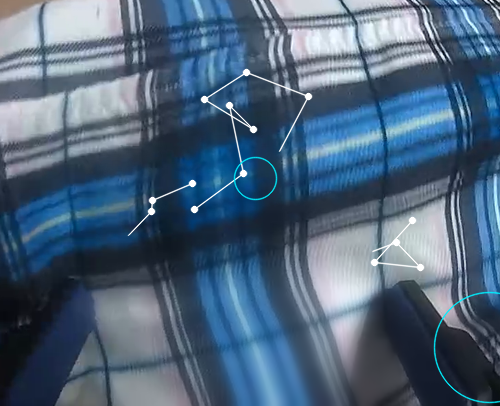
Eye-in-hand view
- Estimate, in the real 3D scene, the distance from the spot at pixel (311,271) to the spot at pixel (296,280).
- 0.4 cm.
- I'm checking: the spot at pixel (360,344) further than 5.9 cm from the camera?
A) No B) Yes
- B) Yes
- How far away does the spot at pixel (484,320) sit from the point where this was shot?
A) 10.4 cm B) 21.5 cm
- A) 10.4 cm
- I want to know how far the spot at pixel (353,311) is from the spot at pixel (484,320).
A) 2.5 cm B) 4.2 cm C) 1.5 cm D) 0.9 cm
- B) 4.2 cm
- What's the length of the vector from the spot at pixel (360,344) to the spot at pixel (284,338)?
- 1.9 cm.
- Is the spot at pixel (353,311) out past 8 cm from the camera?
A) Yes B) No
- A) Yes
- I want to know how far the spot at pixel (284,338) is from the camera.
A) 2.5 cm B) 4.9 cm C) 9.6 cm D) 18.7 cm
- C) 9.6 cm
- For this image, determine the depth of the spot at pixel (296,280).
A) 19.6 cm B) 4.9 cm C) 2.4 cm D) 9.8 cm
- D) 9.8 cm
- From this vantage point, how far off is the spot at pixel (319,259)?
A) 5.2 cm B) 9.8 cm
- B) 9.8 cm
